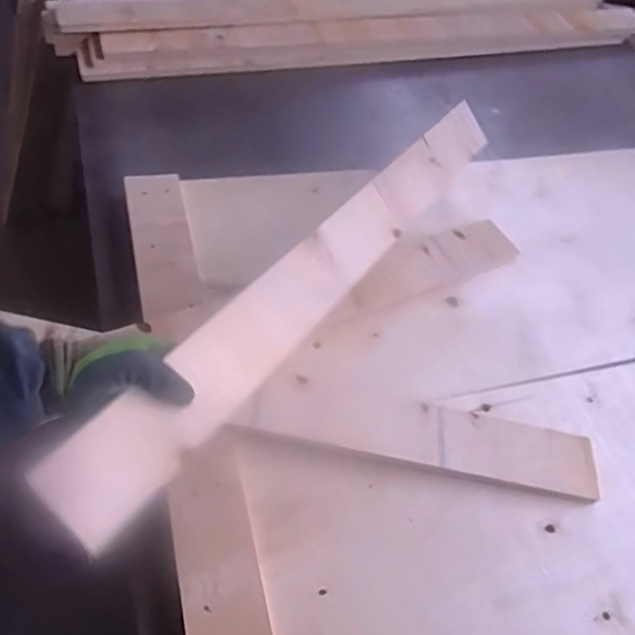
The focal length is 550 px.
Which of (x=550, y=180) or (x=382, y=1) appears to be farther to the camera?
(x=382, y=1)

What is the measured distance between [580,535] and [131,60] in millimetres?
1205

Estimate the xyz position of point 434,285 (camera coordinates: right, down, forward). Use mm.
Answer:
(199, -53, 948)

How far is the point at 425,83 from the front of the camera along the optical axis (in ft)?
4.651

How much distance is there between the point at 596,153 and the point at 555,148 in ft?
0.317

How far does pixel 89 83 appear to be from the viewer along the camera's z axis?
1.149 m

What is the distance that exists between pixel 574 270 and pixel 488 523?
1.883 ft

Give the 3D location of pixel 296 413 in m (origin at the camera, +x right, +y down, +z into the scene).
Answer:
(-0.029, 0.129, 0.740)

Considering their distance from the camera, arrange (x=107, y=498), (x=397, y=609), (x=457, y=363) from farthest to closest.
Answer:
(x=457, y=363)
(x=397, y=609)
(x=107, y=498)

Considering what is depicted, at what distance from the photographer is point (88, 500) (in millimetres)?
473

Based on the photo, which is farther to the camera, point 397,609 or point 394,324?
point 394,324

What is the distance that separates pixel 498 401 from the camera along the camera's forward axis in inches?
33.55

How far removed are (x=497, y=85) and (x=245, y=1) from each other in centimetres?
69.3

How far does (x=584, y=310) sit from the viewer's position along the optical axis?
1013 millimetres

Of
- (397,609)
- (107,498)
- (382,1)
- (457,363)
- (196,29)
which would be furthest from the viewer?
(382,1)

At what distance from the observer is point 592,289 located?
3.466ft

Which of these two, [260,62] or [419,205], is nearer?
[419,205]

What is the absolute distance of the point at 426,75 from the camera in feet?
4.692

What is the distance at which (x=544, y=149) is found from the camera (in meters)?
1.381

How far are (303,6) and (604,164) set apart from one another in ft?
2.675

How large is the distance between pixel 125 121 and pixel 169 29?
0.307 metres

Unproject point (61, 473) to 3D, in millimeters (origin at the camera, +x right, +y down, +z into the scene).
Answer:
(-218, 133, 463)

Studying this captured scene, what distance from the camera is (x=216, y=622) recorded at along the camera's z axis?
0.603m
